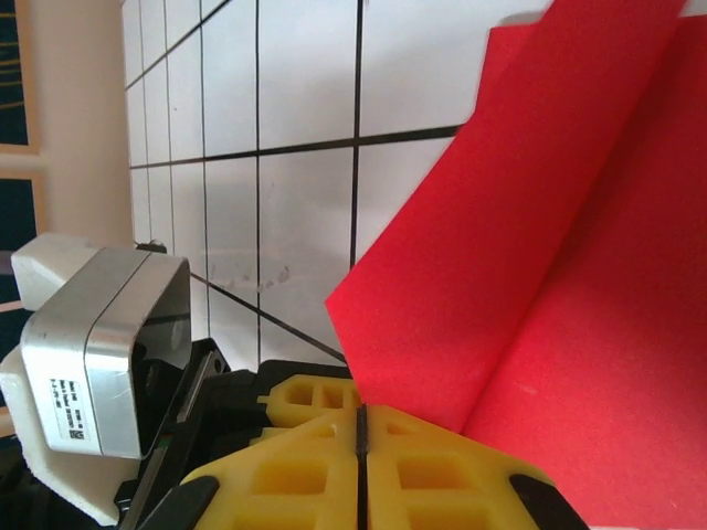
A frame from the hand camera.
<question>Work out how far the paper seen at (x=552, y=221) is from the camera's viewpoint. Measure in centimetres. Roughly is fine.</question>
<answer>11 cm</answer>
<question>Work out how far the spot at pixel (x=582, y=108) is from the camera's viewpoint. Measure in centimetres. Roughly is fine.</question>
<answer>10 cm</answer>
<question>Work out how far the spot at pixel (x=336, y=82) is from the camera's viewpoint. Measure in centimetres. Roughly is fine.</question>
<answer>20 cm</answer>
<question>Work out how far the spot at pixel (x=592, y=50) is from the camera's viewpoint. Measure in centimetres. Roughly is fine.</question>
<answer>10 cm</answer>
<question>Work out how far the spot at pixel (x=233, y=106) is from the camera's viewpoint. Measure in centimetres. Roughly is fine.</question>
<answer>29 cm</answer>
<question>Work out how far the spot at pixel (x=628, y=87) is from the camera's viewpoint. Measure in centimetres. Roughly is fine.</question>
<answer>10 cm</answer>
